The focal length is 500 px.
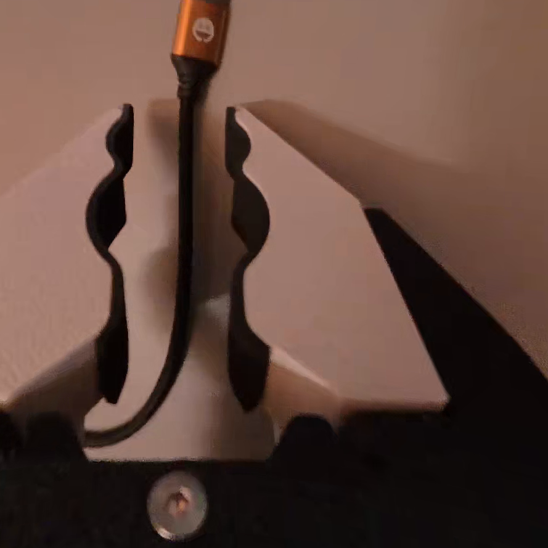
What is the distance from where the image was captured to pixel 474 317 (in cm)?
8.4

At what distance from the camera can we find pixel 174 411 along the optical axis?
16.8cm

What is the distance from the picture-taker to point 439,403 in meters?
0.074

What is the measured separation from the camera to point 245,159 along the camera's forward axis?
0.119m

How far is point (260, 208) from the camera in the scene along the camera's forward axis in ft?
0.326

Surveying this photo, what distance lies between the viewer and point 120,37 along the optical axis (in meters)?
0.149

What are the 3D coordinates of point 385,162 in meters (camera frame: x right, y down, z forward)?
(0.031, -0.033, 0.147)

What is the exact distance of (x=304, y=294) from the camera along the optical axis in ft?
0.272

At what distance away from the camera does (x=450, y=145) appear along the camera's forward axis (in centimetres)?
14.4

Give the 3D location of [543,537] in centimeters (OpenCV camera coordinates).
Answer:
(2.6, 2.5, 6.4)

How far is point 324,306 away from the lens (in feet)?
0.268
